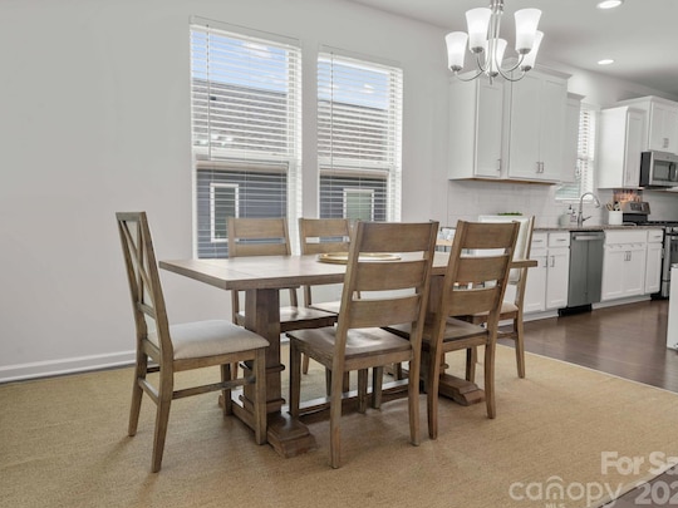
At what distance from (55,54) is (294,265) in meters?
2.02

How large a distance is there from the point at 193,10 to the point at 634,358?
156 inches

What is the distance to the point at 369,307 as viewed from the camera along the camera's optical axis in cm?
204

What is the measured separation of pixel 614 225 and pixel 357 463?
17.6ft

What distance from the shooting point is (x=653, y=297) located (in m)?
6.56

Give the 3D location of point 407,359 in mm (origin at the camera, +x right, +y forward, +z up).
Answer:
(292, 2200, -450)

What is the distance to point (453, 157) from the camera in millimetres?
4904

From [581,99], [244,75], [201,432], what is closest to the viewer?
[201,432]

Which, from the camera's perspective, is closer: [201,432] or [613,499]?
[613,499]

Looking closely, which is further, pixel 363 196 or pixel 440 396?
pixel 363 196

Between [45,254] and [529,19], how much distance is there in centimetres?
308

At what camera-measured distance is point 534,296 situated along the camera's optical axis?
4.99 metres

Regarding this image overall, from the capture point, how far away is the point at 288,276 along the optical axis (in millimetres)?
2033

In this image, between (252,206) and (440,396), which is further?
(252,206)

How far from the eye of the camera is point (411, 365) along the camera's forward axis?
7.28 ft

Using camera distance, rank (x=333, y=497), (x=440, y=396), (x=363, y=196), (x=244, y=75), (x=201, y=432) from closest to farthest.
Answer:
1. (x=333, y=497)
2. (x=201, y=432)
3. (x=440, y=396)
4. (x=244, y=75)
5. (x=363, y=196)

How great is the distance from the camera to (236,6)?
3.65m

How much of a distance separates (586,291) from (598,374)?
2399 mm

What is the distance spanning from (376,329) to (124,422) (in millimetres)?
1289

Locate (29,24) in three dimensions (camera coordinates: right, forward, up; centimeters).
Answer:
(-180, 297, 134)

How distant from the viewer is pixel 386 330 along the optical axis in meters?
2.53

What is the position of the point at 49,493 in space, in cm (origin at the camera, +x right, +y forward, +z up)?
(-104, 183, -86)

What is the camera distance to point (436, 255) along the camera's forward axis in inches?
120
